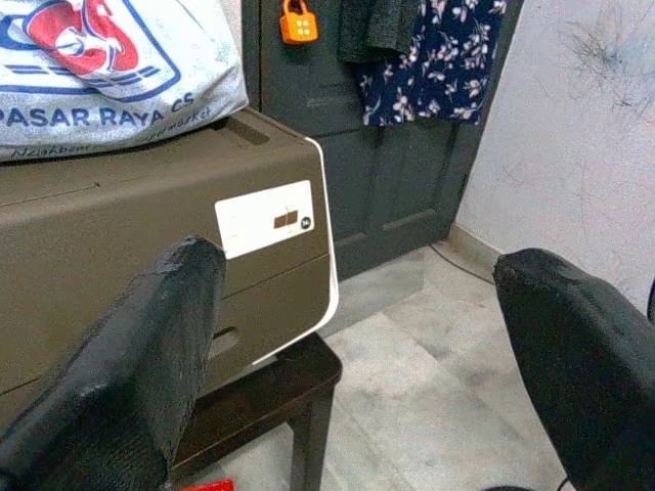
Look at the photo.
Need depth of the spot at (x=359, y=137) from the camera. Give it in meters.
1.034 m

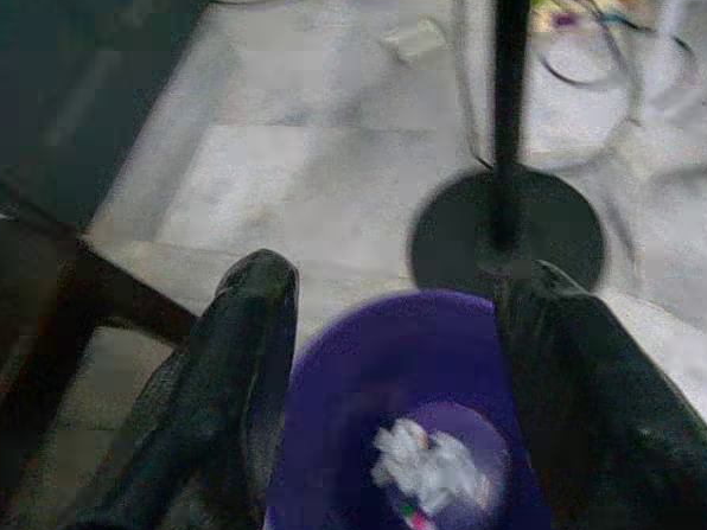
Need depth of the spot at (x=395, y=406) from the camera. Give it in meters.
0.600 m

